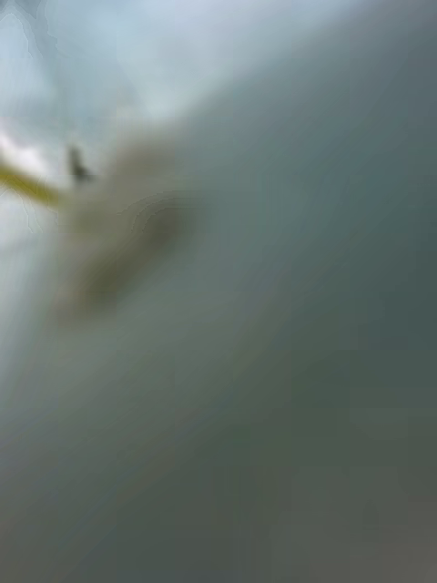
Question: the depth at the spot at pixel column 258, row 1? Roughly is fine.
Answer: The spot at pixel column 258, row 1 sits about 10cm away.

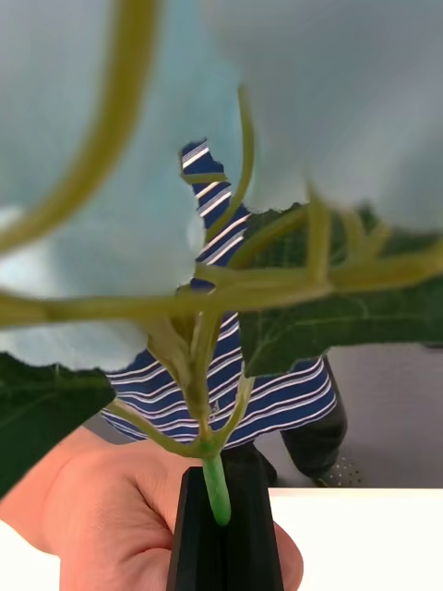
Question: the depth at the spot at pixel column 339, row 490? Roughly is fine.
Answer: The spot at pixel column 339, row 490 sits about 44cm away.

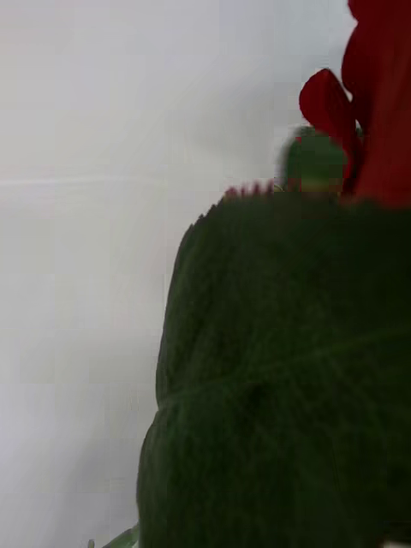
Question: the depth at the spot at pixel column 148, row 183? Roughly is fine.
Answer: The spot at pixel column 148, row 183 sits about 18cm away.

